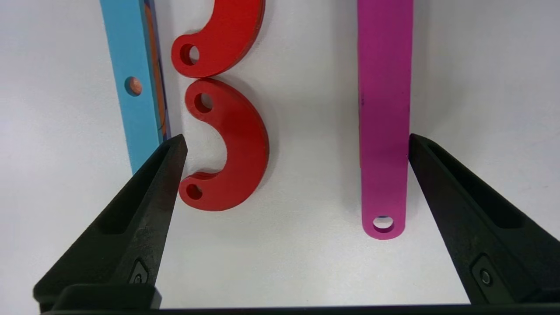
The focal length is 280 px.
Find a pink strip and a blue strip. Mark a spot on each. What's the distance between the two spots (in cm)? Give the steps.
Pink strip: at (383, 14), depth ≈ 10.8 cm
Blue strip: at (131, 25), depth ≈ 12.7 cm
Difference across the image ≈ 10.7 cm
Depth difference = 12.7 - 10.8 = 1.9 cm
Straight-line distance = √(difference across the image² + depth difference²) = √(10.7² + 1.9²) = 10.9 cm
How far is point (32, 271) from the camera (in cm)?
22.6
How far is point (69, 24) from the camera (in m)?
0.15
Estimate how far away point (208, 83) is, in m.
0.13
